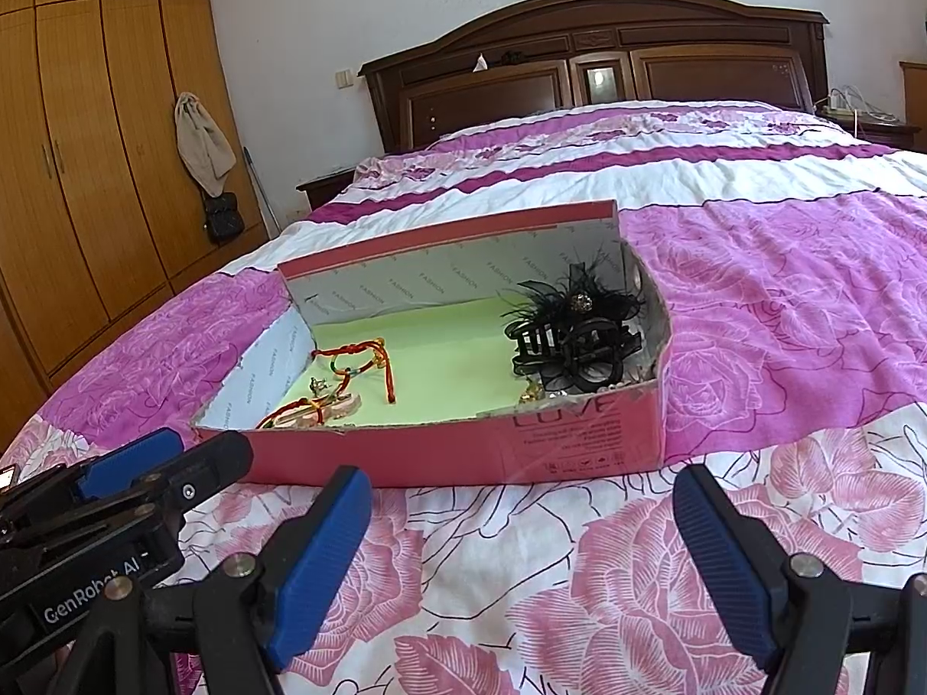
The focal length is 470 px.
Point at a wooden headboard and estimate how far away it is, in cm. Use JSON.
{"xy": [601, 42], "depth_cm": 159.0}
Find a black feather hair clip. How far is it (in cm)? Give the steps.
Position in the image: (571, 332)
Endpoints: (505, 327), (630, 327)
Size in the image = 630 − 505 = 125 px
Physical size ≈ 7.5 cm
Depth = focal length × physical size / size in the image = 470 × 7.5 / 125 = 28.2 cm
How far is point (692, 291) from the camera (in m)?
0.33
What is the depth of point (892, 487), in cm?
15.4
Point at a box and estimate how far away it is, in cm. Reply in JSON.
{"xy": [609, 432], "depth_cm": 19.5}
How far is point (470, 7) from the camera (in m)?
1.61
